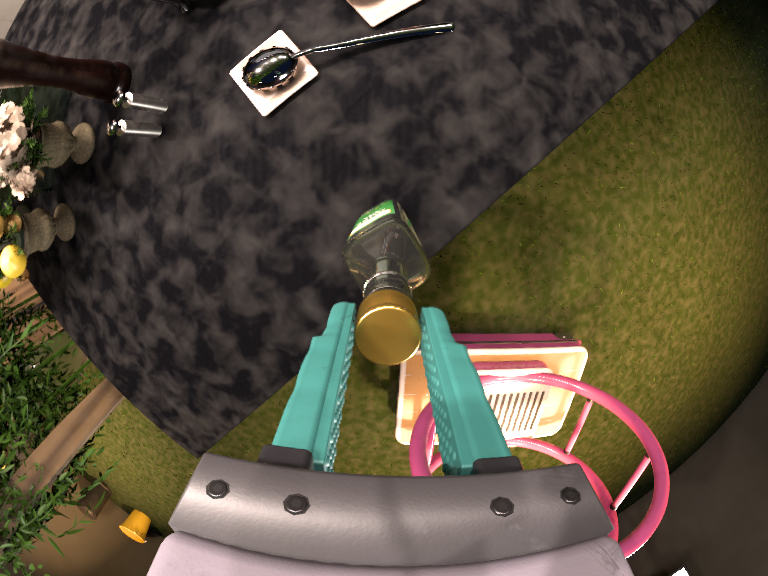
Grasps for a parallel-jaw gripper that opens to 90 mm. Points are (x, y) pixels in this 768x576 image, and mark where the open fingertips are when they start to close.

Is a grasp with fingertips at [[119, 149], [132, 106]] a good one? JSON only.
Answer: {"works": false, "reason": "blocked"}

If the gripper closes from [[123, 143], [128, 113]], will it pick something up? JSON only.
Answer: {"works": true}

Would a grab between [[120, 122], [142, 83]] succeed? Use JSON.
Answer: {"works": false, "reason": "blocked"}

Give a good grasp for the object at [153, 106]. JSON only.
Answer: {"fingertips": [[127, 116], [136, 85]]}

